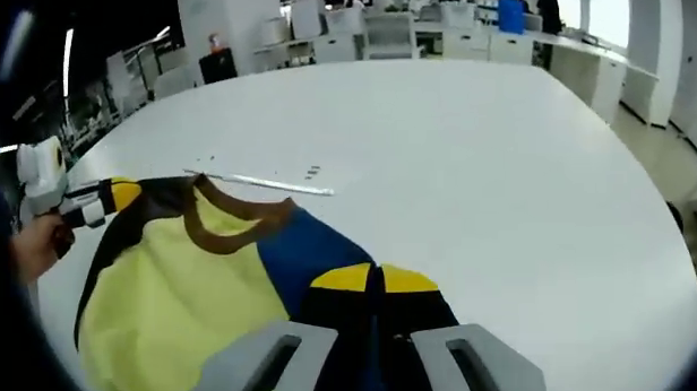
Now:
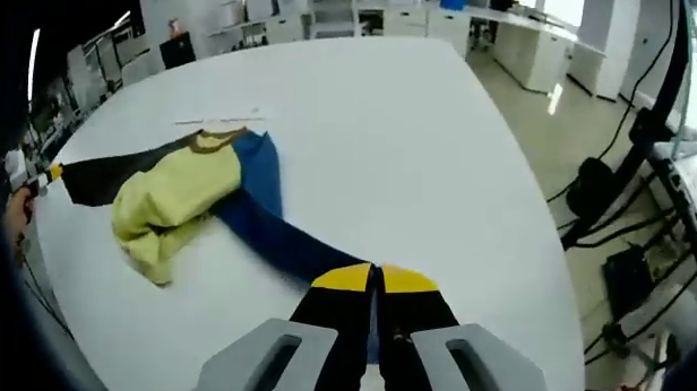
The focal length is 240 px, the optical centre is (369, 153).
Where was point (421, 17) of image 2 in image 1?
[483, 41]
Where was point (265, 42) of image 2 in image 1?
[314, 63]
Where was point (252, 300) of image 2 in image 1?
out of view
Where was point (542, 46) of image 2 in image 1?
[602, 73]
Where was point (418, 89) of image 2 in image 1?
[566, 147]
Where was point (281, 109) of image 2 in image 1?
[359, 175]
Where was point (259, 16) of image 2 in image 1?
[307, 35]
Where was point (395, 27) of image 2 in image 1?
[455, 51]
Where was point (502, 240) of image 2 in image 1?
out of view
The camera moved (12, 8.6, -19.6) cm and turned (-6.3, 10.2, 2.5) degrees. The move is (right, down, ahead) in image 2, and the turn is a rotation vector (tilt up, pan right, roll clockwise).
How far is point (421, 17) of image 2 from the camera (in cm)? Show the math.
In image 1: (483, 41)
Lens distortion: too large to triangulate
Depth: about 190.3 cm
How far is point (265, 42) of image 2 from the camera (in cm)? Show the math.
In image 1: (314, 63)
Lens distortion: too large to triangulate
Depth: about 239.6 cm
